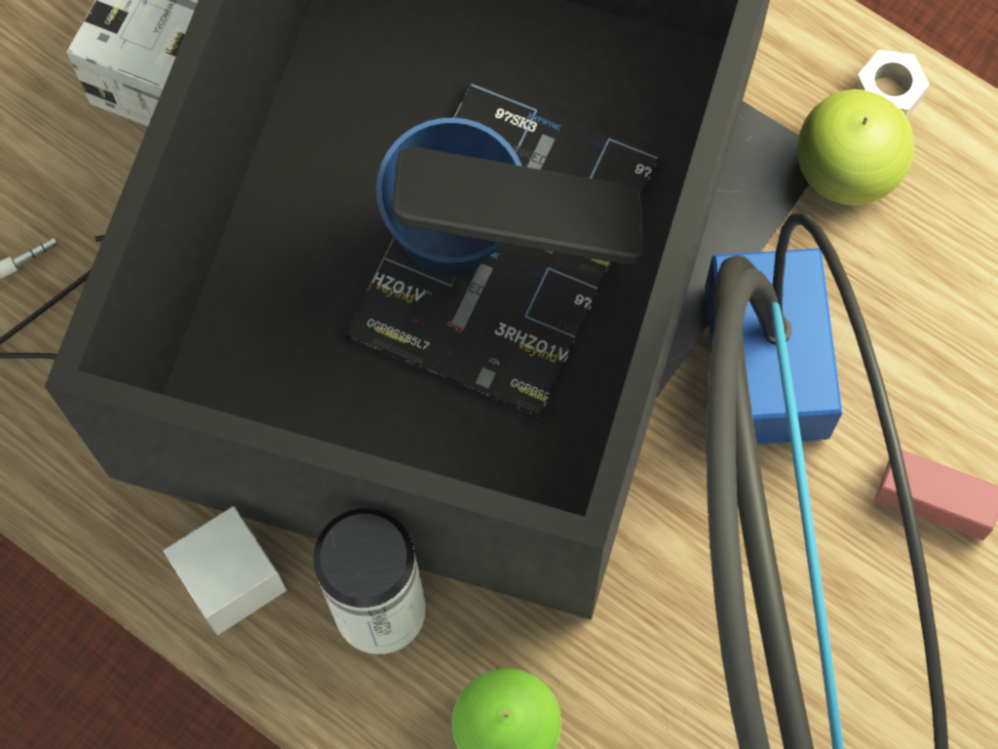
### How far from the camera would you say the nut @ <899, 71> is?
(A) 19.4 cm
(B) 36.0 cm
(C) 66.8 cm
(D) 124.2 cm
(D)

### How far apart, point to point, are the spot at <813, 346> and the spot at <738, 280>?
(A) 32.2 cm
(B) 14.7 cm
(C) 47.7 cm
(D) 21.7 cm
(B)

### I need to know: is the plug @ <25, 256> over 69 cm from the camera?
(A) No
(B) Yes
(B)

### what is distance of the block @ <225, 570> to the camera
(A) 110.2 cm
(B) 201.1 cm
(A)

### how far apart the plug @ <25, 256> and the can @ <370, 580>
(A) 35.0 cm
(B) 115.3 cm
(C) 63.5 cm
(A)

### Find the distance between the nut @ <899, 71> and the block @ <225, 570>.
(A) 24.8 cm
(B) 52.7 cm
(B)

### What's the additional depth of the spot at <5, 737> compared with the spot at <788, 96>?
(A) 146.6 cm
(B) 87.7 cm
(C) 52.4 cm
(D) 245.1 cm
(C)

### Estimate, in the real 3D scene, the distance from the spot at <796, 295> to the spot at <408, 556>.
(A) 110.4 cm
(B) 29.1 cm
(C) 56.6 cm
(B)

